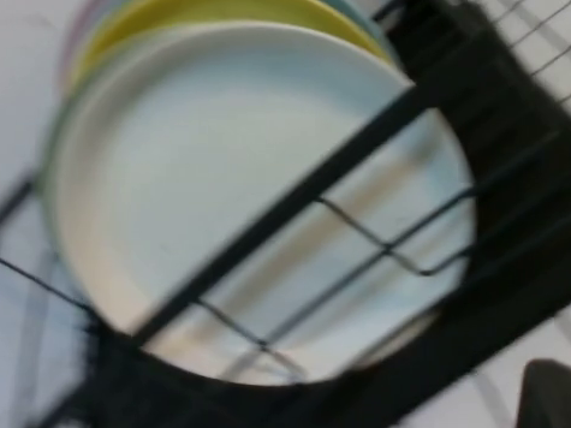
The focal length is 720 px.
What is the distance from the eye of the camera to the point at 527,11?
42.9cm

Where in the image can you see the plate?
[249,189]

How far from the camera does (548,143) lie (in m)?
0.34

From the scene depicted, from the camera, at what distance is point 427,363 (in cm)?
32.4

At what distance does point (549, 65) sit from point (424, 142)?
122mm

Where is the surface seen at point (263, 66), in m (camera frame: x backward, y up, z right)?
(-0.321, 0.065, -0.010)

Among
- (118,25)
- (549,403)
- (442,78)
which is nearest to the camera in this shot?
(549,403)

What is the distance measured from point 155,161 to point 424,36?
0.19 meters

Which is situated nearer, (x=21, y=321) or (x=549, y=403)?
(x=549, y=403)

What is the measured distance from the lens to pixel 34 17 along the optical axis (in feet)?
1.53

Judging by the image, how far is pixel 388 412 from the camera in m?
0.33

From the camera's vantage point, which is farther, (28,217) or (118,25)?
(28,217)

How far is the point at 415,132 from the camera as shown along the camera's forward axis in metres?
0.31

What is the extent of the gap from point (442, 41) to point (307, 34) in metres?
0.14

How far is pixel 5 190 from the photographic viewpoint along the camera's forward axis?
21.29 inches

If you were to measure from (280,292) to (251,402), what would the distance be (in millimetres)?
72

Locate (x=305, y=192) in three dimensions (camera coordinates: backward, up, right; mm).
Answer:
(-273, 8, 8)

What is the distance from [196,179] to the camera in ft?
1.15
